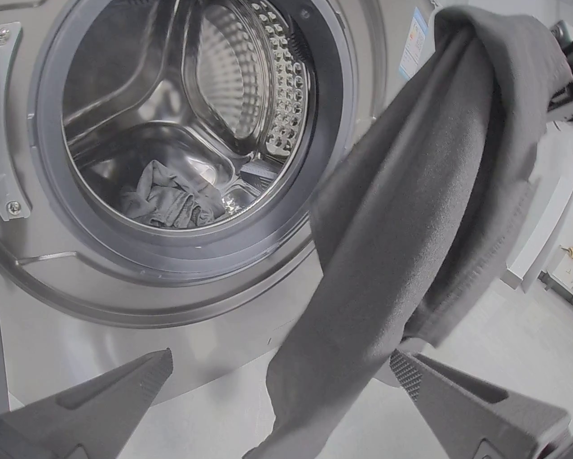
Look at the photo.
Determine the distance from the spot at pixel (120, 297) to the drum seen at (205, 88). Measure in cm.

40.5 centimeters

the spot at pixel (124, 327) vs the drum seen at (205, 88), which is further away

the drum seen at (205, 88)

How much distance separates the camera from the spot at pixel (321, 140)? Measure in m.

0.312 meters

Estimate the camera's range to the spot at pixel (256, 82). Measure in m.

0.481 meters

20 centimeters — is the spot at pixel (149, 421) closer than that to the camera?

no

